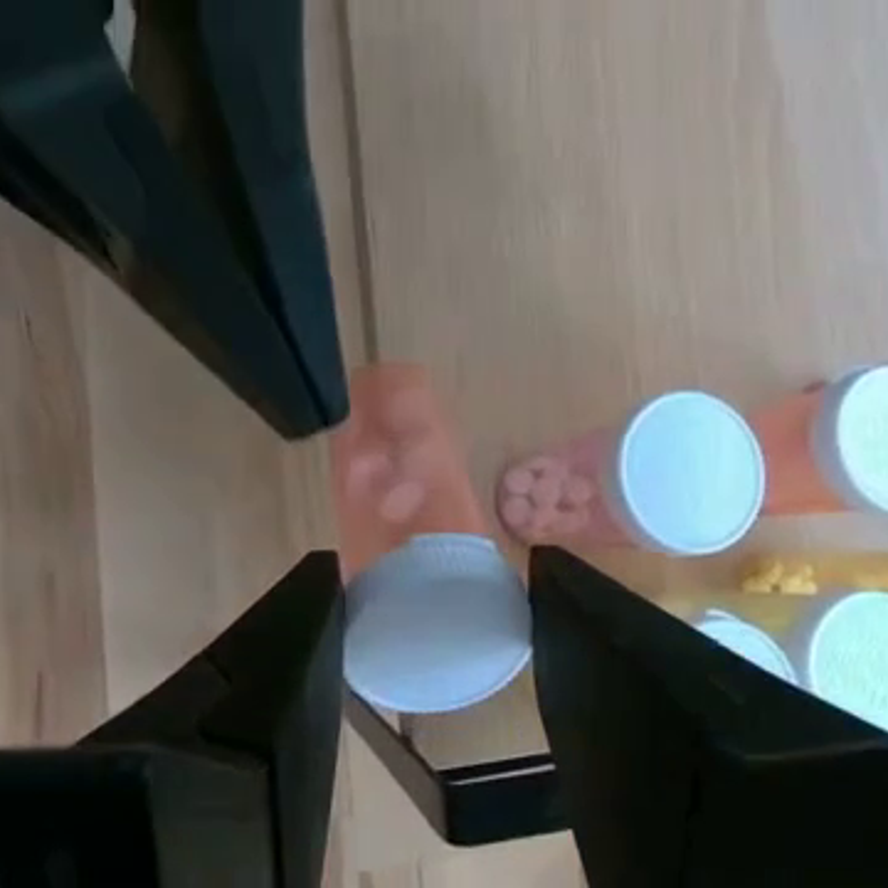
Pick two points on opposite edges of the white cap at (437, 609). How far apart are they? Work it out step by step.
Actual size ~ 2.4 cm
Endpoints: (437, 536), (437, 711)
Apparent size = 711 - 536 = 175 px
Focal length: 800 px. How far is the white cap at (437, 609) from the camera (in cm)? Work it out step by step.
Depth = focal length * actual size / apparent size = 800 * 2.4 / 175 = 11.0 cm
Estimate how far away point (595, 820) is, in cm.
7.9
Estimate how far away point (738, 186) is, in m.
0.21
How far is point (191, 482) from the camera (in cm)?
31.2
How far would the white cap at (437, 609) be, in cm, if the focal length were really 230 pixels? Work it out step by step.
Depth = focal length * actual size / apparent size = 230 * 2.4 / 175 = 3.2 cm
